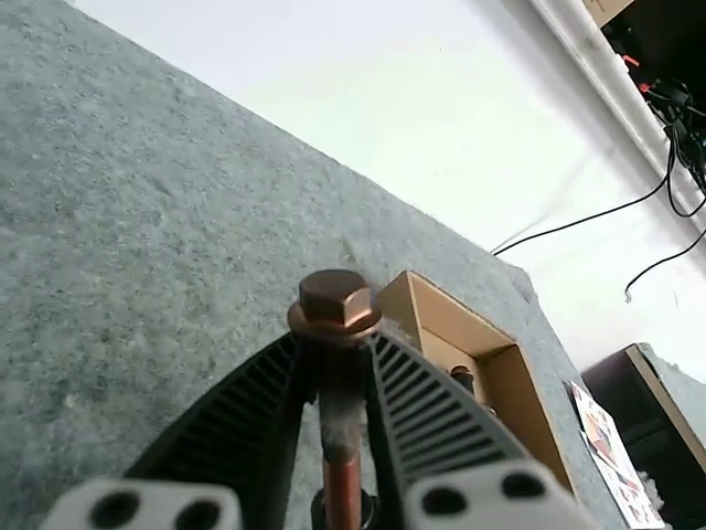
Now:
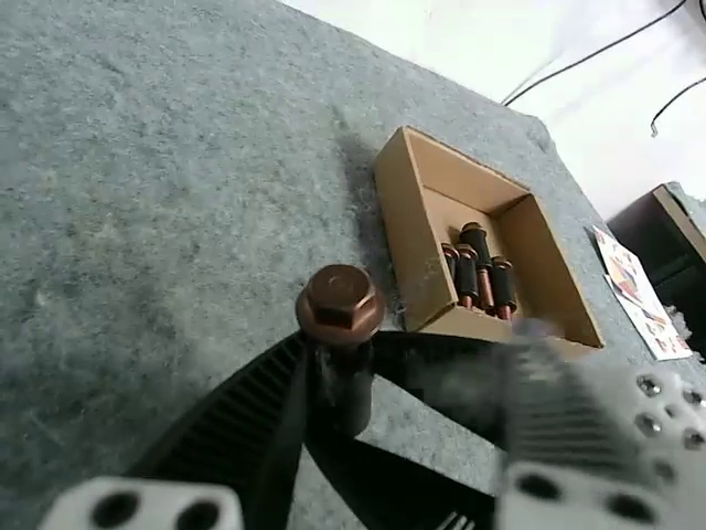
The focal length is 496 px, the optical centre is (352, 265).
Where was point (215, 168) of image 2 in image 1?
[238, 288]
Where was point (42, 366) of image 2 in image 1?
[57, 469]
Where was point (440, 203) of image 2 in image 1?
[434, 344]
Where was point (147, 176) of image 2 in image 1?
[178, 290]
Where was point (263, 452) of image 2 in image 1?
on the gripper
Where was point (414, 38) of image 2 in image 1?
[419, 188]
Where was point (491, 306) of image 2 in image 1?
hidden
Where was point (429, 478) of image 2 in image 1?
on the gripper
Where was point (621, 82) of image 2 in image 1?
[599, 248]
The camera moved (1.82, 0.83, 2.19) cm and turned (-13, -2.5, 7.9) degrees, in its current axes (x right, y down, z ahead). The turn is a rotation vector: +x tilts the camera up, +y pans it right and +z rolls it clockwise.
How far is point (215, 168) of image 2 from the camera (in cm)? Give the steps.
Match in image 1: (238, 288)
Lens distortion: small
Corrected for the turn = (238, 288) rotated by (13, 2.5, -7.9) degrees = (256, 189)
Shift in x = 256 - 215 = 41 px
Pixels from centre = 256 - 352 = -96 px
Depth = (focal length * move right - pixels from centre * move ahead) / shift = (496 * 1.82 - (-96) * 2.19) / 41 = (902.72 - (-210.24)) / 41 = 1112.96 / 41 = 27.1 cm
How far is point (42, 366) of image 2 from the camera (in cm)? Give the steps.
Match in image 1: (57, 469)
Lens distortion: small
Corrected for the turn = (57, 469) rotated by (13, 2.5, -7.9) degrees = (125, 377)
Shift in x = 125 - 42 = 83 px
Pixels from centre = 125 - 352 = -227 px
Depth = (focal length * move right - pixels from centre * move ahead) / shift = (496 * 1.82 - (-227) * 2.19) / 83 = (902.72 - (-497.13)) / 83 = 1399.85 / 83 = 16.9 cm
